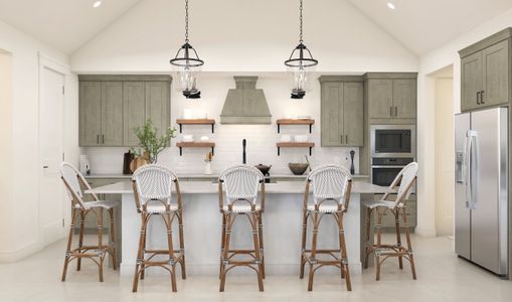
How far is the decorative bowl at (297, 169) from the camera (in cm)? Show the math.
Edge pixels: (288, 165), (308, 166)
Physical size ≈ 32.6 cm
Size in pixels = sqrt((308 - 288)^2 + (166 - 165)^2) = 20 px
Focal length ≈ 460 px
Depth = focal length * physical size / size in pixels = 460 * 32.6 / 20 = 749.8 cm
